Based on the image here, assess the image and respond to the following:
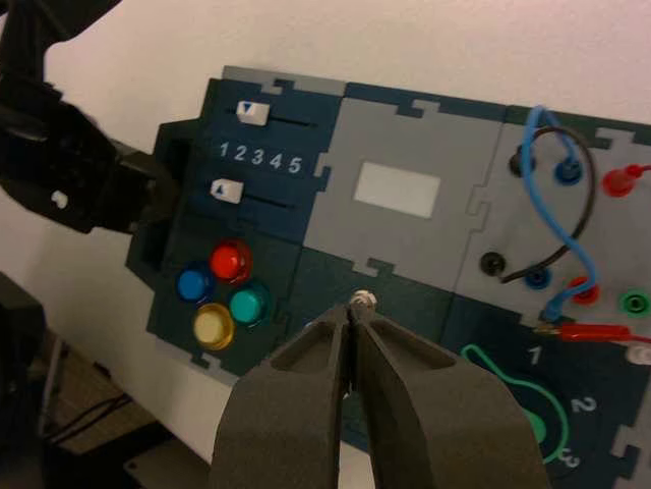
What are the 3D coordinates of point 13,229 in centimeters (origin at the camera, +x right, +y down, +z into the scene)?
(-37.9, -1.8, 52.0)

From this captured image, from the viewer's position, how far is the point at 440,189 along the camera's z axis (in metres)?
0.255

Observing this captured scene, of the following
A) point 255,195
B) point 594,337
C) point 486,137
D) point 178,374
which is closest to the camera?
point 594,337

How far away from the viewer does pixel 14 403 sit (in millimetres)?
368

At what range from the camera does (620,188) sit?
219 mm

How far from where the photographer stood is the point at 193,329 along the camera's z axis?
31.5 centimetres

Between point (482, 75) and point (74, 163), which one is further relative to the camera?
point (482, 75)

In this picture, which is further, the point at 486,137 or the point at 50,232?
the point at 50,232

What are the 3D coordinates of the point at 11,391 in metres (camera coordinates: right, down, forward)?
(-0.267, 0.125, 0.364)

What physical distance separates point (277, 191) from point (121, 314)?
0.847 ft

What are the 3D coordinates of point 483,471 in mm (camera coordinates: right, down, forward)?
(25, 36, 69)

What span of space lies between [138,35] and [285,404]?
0.428 m

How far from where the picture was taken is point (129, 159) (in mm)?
238

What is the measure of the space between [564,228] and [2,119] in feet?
0.972

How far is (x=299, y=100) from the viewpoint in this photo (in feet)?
0.962

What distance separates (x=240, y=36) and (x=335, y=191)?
17.6cm

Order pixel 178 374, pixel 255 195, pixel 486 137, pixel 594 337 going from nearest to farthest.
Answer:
pixel 594 337, pixel 486 137, pixel 255 195, pixel 178 374

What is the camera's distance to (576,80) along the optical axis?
26.5 centimetres

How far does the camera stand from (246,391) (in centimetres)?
7.9

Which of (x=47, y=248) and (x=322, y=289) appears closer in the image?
(x=322, y=289)

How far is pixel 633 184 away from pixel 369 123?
0.147 metres

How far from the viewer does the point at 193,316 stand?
316 millimetres

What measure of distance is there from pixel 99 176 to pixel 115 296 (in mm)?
259
